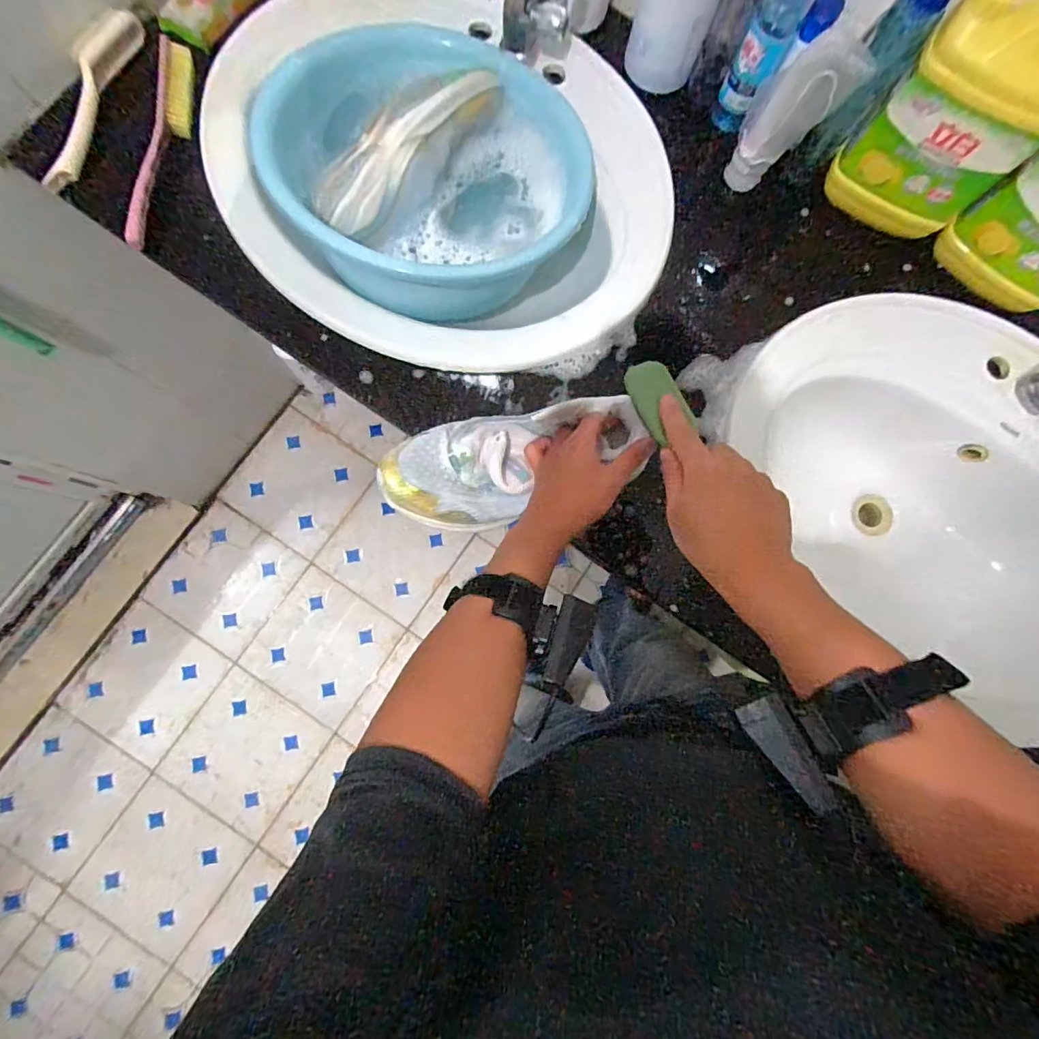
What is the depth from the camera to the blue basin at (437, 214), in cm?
52.8
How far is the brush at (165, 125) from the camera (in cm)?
52.8
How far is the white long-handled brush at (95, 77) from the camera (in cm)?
53.7
